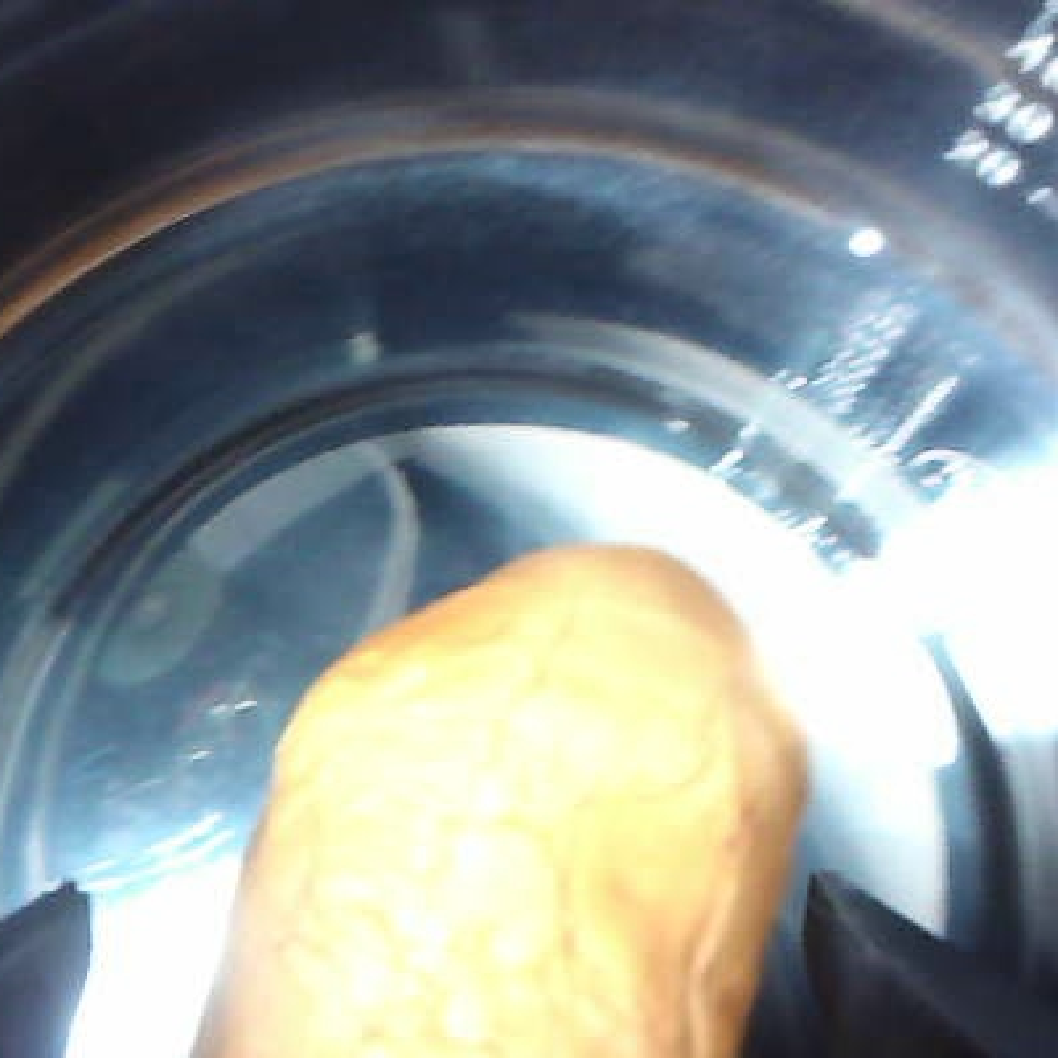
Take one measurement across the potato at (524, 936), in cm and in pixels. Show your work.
Actual size ≈ 4.2 cm
Opposite edges: (243, 876), (755, 986)
Apparent size = √((755 − 243)² + (986 − 876)²) = 524 px
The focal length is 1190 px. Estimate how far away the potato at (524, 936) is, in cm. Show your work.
Distance = focal length × actual size / apparent size = 1190 × 4.2 / 524 = 9.5 cm
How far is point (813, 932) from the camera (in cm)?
12.3
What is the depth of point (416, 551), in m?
0.17
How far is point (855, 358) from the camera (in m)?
0.14
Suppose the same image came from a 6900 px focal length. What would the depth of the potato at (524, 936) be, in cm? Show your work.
Distance = focal length × actual size / apparent size = 6900 × 4.2 / 524 = 55.3 cm
